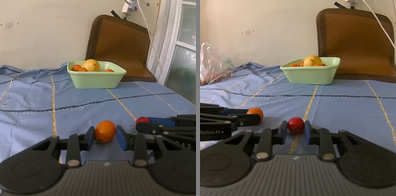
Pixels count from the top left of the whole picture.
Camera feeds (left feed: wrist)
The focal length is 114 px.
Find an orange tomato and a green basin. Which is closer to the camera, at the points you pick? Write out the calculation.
Orange tomato: at (105, 133), depth ≈ 14.2 cm
Green basin: at (95, 82), depth ≈ 30.9 cm
Depths: 14.2 < 30.9
Closer: orange tomato
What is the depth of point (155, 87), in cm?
45.1
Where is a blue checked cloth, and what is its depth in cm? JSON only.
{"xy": [27, 107], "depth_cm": 19.4}
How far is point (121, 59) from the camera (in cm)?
53.4
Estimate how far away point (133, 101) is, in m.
0.296
